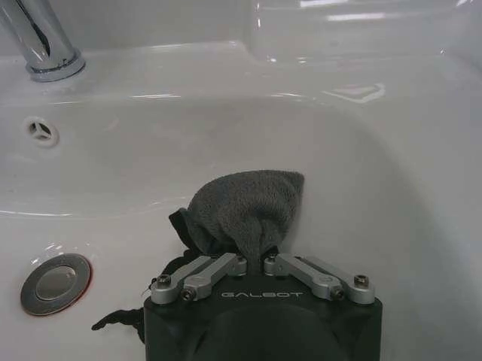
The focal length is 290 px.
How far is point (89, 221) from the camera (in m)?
0.293
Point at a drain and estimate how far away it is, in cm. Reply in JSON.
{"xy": [55, 283], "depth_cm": 26.8}
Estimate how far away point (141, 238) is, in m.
0.282
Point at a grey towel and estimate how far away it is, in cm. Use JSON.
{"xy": [245, 210], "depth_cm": 17.4}
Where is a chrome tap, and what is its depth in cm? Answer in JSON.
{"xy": [44, 40], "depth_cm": 25.1}
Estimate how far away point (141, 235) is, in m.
0.283
